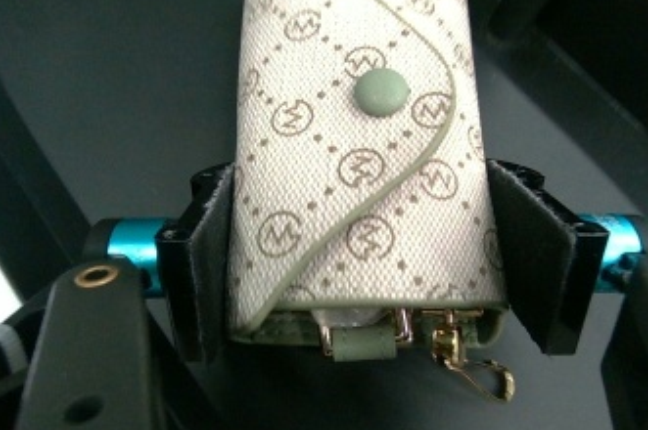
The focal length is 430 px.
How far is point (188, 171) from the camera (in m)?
0.115
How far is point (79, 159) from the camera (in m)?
0.114
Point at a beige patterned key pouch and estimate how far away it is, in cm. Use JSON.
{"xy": [365, 231], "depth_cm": 8.0}
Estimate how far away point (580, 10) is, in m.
0.121
